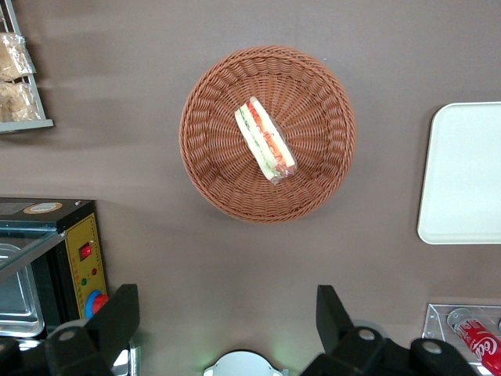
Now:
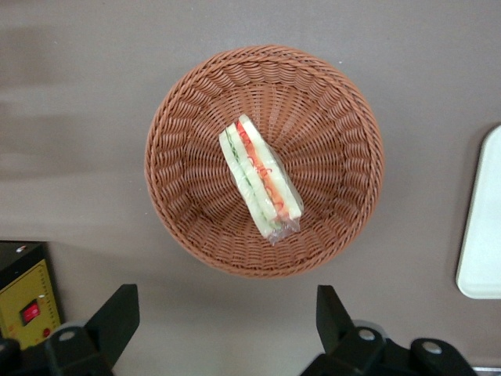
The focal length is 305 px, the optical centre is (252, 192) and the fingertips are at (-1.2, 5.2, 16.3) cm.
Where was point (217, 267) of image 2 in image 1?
[231, 214]
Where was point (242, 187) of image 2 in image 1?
[252, 147]
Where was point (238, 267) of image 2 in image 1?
[247, 214]
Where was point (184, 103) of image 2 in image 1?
[209, 87]
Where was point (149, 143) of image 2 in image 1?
[184, 117]
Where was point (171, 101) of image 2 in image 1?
[201, 85]
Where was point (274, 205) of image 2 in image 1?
[275, 157]
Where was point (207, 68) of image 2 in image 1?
[228, 62]
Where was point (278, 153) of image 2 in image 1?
[278, 126]
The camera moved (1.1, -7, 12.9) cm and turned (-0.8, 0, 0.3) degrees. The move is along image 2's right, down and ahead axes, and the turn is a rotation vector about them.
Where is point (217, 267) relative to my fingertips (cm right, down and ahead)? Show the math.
Match in image 1: (231, 214)
Lens distortion: small
Corrected for the turn = (231, 214) rotated by (0.8, 0, -0.3) degrees = (231, 210)
Shift in y = 210 − 267 = -57 px
Pixels from centre = 210 − 192 = 18 px
Depth = (focal length × move down − pixels from centre × move ahead) / shift = (305 × (-7) − 18 × 12.9) / (-57) = (-2135 − 232.2) / (-57) = -2367.2 / (-57) = 41.5 cm
Right of the camera = (x − centre x) × depth / focal length = (217 − 252) × 41.5 / 305 = -4.8 cm
Down from the camera = (y − centre y) × depth / focal length = (267 − 192) × 41.5 / 305 = 10.2 cm
Offset = (right, down, depth) − fingertips = (-4.8, 10.2, 41.5) − (-1.2, 5.2, 16.3) = (-3.6, 5.0, 25.2) cm
Between the fingers? no
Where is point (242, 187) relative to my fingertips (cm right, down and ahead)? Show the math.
Match in image 1: (252, 147)
Lens distortion: small
Corrected for the turn = (252, 147) rotated by (0.8, 0, -0.3) degrees = (252, 143)
Shift in y = 143 − 187 = -44 px
Pixels from centre = 143 − 192 = -49 px
Depth = (focal length × move down − pixels from centre × move ahead) / shift = (305 × (-7) − (-49) × 12.9) / (-44) = (-2135 − (-632.1)) / (-44) = -1502.9 / (-44) = 34.2 cm
Right of the camera = (x − centre x) × depth / focal length = (242 − 252) × 34.2 / 305 = -1.1 cm
Down from the camera = (y − centre y) × depth / focal length = (187 − 192) × 34.2 / 305 = -0.6 cm
Offset = (right, down, depth) − fingertips = (-1.1, -0.6, 34.2) − (-1.2, 5.2, 16.3) = (0.1, -5.8, 17.9) cm
Between the fingers? no
